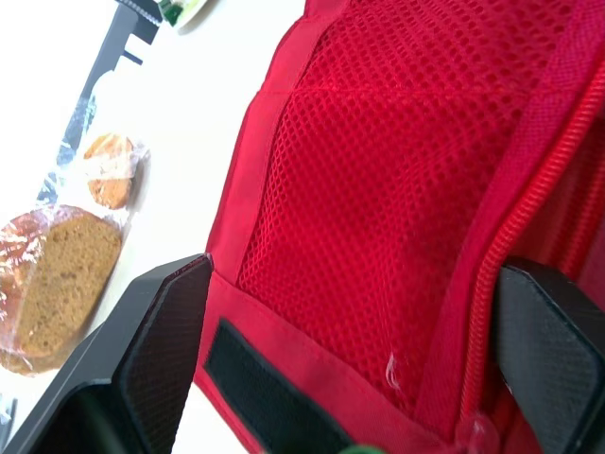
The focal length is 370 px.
estimated depth of point (386, 365) (cm): 9
point (237, 198) camera distance (cm): 16
point (350, 270) to point (521, 37) dist (cm): 8
point (237, 198) → point (386, 365) length (cm): 9
